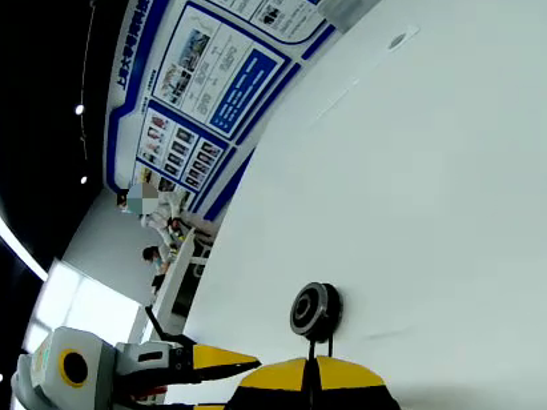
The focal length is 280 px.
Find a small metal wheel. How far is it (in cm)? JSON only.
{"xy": [316, 309], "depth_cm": 19.0}
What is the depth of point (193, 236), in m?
2.10
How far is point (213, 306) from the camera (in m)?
0.49
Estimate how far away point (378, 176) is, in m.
0.24
